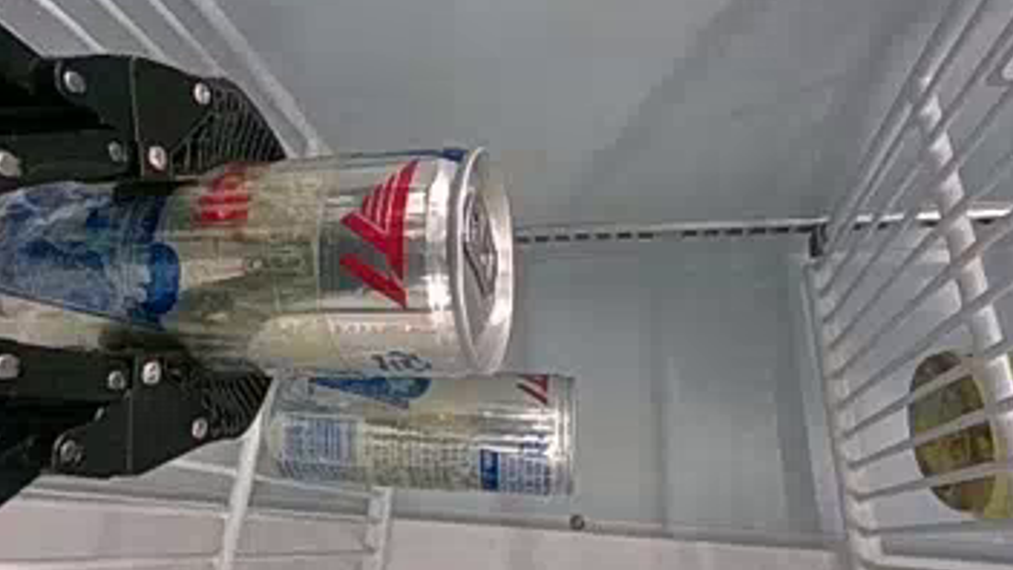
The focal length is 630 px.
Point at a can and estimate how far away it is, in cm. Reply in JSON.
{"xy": [438, 433], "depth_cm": 25.9}
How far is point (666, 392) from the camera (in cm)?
41.6
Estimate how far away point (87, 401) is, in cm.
11.8
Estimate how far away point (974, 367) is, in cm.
21.1
